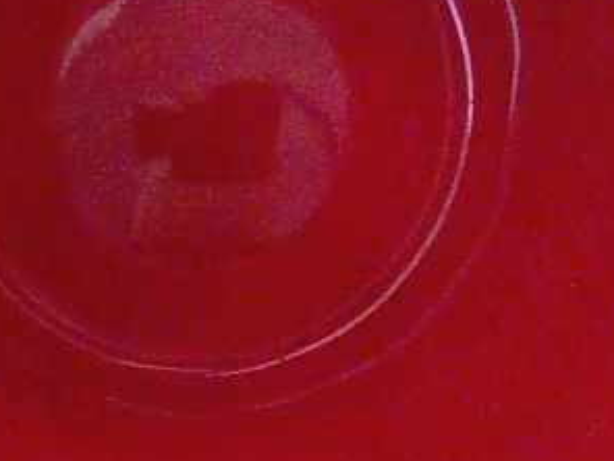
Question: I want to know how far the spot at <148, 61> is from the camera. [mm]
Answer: Approx. 119mm

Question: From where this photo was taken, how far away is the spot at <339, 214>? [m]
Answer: Approx. 0.125m

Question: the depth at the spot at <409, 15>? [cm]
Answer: Approx. 12.5cm

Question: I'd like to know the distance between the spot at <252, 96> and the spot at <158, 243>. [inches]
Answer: Approx. 1.0in

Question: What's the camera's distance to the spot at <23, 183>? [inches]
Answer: Approx. 4.4in

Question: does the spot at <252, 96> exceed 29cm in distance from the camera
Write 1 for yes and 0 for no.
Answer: 0

